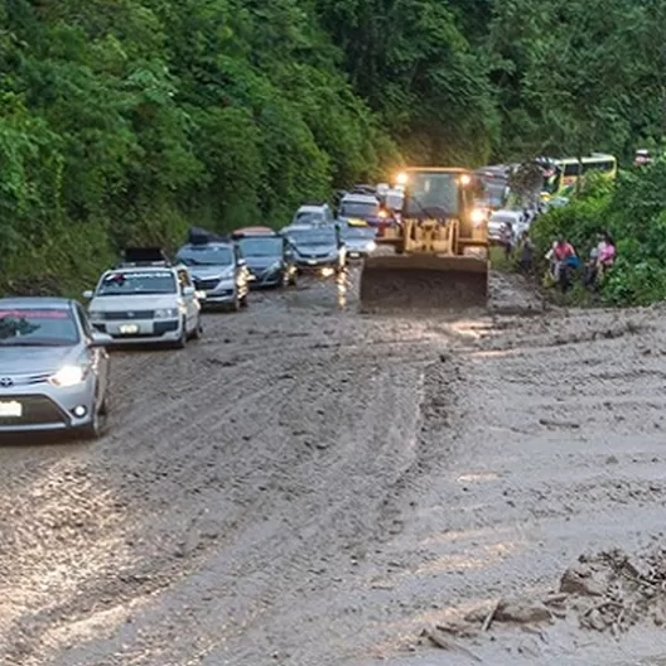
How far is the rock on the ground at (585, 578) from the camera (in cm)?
886.7
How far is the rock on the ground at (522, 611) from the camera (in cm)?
839.8
